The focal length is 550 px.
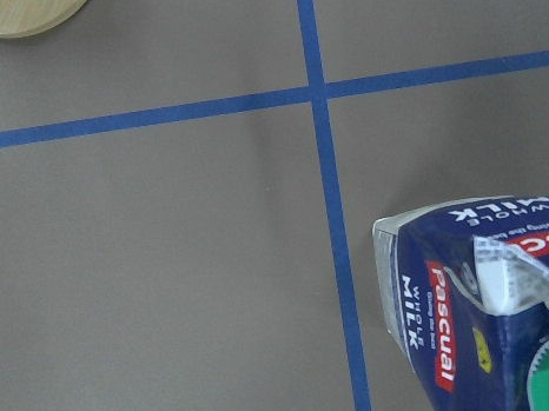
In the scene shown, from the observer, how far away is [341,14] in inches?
13.54

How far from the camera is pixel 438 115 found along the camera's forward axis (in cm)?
33.8

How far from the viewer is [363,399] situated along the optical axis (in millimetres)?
340

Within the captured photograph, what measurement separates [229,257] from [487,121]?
0.182 m

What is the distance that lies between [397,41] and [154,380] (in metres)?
0.263

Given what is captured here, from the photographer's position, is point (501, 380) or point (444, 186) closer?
point (501, 380)

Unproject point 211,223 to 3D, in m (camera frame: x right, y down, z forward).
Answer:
(-0.040, 0.011, 0.350)

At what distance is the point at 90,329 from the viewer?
35.6 centimetres

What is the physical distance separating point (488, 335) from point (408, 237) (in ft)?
0.244

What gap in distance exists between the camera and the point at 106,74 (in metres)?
0.357

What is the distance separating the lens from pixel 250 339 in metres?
0.347

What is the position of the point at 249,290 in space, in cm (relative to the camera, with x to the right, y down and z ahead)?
(-1.6, 5.4, 34.7)

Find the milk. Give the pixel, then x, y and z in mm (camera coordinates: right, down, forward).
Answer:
(515, 320), at (62, 30, 139)

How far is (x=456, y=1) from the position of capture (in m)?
0.337

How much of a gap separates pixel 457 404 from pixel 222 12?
0.896 feet

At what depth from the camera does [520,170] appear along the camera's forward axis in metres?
0.333

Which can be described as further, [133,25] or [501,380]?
[133,25]

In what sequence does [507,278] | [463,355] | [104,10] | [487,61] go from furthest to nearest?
[104,10]
[487,61]
[463,355]
[507,278]
